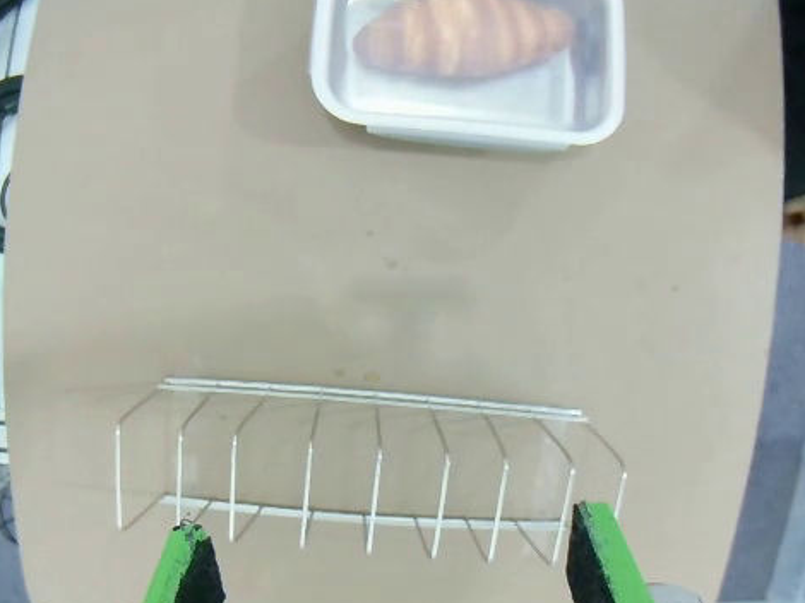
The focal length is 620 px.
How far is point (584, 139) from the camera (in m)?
0.36
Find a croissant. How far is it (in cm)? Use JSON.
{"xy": [463, 28], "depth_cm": 34.0}
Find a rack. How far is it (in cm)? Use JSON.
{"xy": [314, 456], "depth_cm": 43.4}
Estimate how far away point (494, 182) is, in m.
0.41
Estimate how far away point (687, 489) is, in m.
0.45
